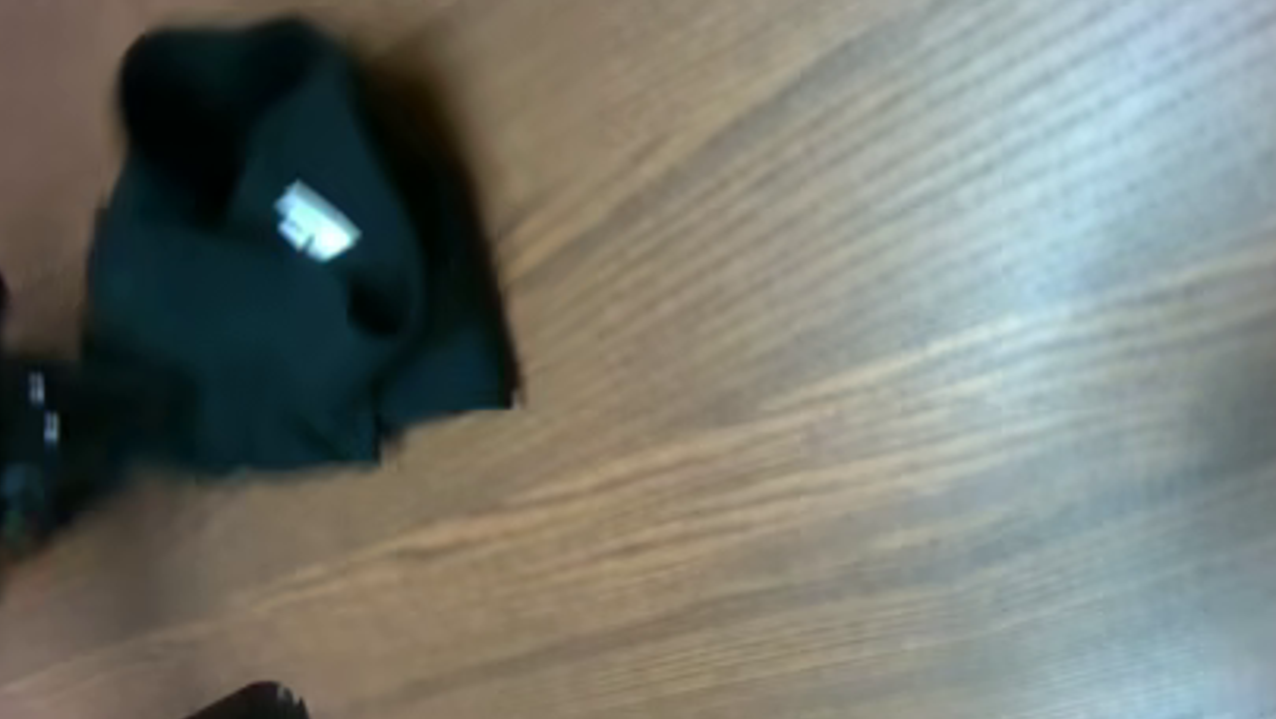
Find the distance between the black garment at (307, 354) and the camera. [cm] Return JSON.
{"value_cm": 45.2}
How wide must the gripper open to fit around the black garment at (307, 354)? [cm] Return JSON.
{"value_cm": 17.8}
